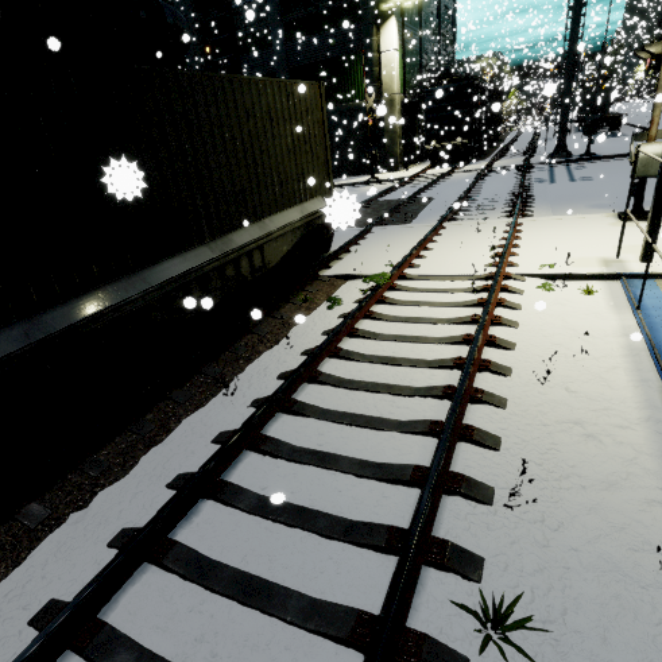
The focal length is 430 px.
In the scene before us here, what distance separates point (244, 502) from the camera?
389cm

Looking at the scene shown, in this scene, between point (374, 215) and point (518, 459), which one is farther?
point (374, 215)

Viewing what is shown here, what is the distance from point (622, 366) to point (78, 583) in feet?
21.2

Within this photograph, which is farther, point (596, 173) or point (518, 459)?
point (596, 173)

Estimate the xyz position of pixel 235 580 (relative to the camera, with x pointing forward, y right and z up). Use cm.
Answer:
(315, -75, -194)

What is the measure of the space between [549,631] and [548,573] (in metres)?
0.61

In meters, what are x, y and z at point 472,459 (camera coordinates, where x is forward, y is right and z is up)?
(4.20, 1.35, -1.26)

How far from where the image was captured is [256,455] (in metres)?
4.59

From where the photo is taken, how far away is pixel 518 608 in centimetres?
290

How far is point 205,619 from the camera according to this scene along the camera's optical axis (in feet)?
9.59

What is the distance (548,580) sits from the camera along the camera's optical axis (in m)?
3.10

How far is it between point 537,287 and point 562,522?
5611 mm

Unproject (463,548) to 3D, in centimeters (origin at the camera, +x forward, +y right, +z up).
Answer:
(324, 100, -166)

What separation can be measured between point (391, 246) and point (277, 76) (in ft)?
91.0

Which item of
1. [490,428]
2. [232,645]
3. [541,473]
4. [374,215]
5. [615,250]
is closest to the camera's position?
[232,645]

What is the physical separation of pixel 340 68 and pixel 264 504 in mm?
34801

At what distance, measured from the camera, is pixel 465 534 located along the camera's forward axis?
3.42 meters

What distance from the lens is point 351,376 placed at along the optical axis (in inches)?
237

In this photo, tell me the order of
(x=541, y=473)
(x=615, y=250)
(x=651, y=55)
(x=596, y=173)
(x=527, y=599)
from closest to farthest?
1. (x=527, y=599)
2. (x=541, y=473)
3. (x=615, y=250)
4. (x=651, y=55)
5. (x=596, y=173)

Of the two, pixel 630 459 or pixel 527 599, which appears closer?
pixel 527 599

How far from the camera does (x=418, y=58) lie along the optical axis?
121 feet

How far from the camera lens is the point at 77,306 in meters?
4.86

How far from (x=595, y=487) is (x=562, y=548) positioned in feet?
2.70
